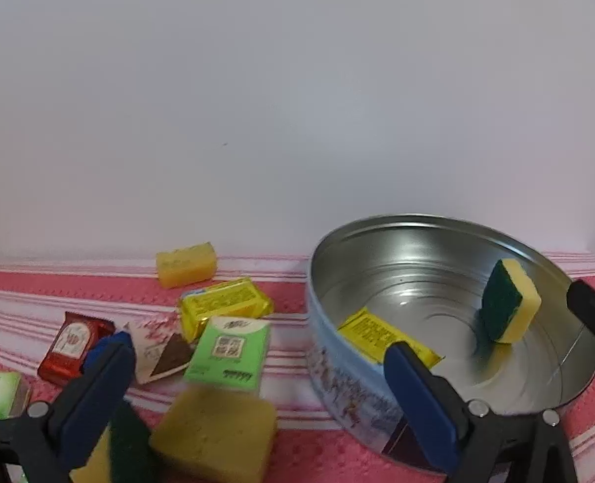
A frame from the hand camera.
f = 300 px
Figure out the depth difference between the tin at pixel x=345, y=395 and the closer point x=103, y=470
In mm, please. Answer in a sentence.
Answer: The tin at pixel x=345, y=395 is farther by 75 millimeters.
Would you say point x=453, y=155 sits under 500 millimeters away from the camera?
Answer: Yes.
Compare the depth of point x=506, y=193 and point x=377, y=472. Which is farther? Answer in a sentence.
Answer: Point x=506, y=193 is farther.
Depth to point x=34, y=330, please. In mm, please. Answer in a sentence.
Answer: Point x=34, y=330 sits about 211 millimeters away.
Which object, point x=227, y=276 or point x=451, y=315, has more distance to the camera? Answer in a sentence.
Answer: My answer is point x=227, y=276.
